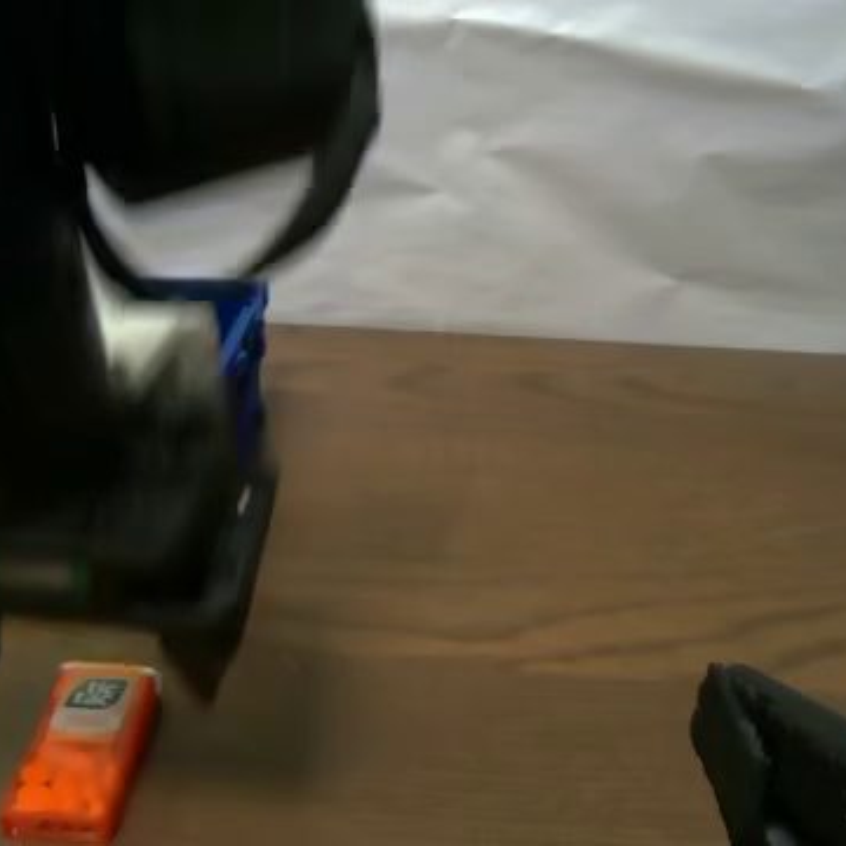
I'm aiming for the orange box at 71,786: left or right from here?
left
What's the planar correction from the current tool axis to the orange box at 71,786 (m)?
left by 0.093 and down by 0.150
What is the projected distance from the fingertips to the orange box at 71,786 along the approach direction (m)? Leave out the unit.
0.093
